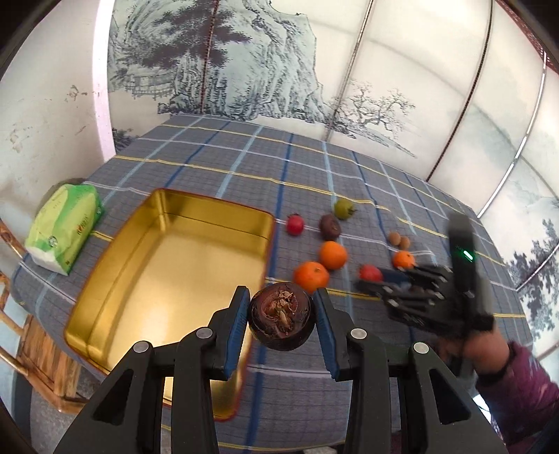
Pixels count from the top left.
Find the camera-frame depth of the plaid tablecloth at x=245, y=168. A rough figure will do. 0.43 metres
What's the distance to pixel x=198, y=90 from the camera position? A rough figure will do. 0.62 metres
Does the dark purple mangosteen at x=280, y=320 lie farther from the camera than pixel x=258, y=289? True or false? false
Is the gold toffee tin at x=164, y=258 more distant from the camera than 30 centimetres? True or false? false
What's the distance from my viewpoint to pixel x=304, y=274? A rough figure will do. 0.24 metres
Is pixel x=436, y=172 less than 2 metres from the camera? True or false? true
